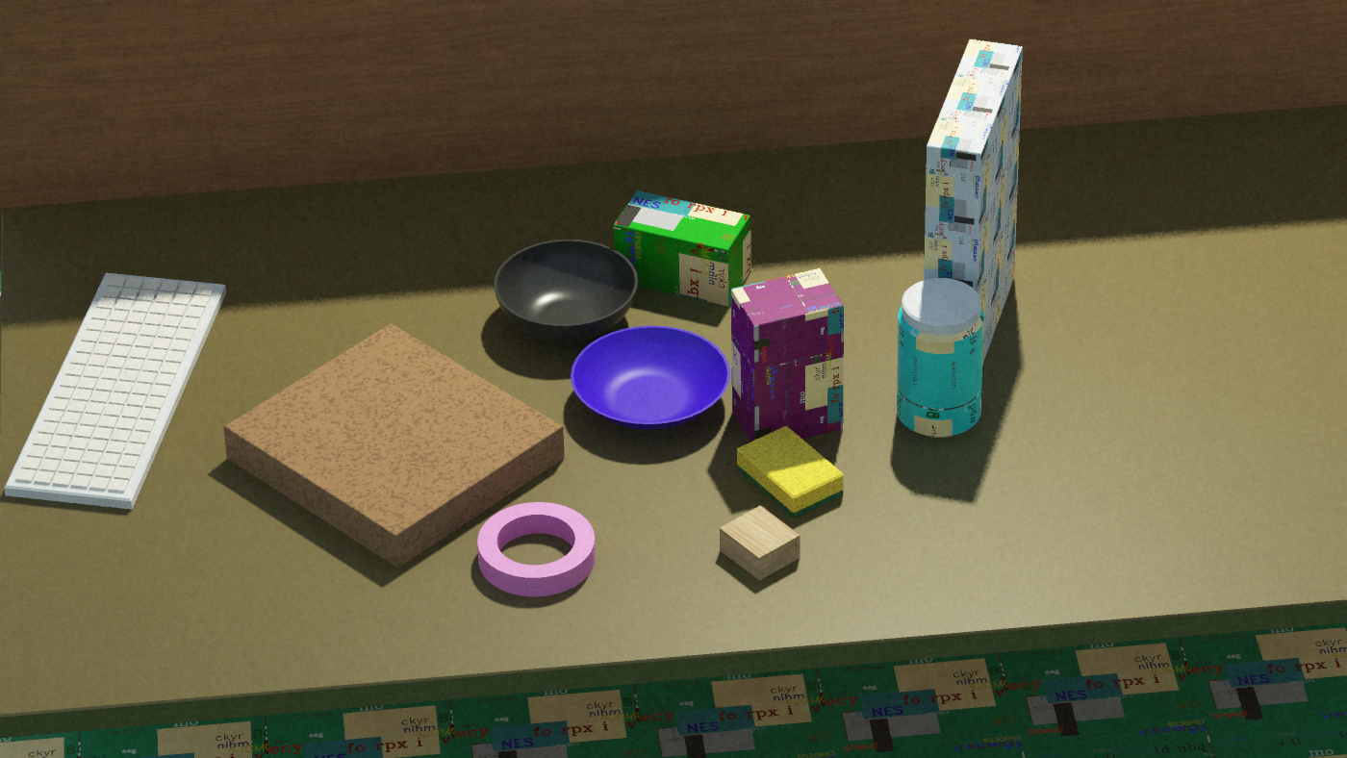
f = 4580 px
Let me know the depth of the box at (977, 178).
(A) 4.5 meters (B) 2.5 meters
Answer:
A
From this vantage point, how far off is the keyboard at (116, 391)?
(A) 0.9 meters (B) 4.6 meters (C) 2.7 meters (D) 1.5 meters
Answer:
B
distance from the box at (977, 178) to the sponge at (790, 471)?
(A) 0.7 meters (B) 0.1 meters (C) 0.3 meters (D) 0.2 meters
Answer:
C
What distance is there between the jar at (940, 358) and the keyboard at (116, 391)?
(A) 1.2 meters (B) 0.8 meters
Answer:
B
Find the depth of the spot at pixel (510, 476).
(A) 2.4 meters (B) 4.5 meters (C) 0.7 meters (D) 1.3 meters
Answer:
B
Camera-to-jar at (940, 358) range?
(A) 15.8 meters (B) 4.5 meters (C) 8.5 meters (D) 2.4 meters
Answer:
B
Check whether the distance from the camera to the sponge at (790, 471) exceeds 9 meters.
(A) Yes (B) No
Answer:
B
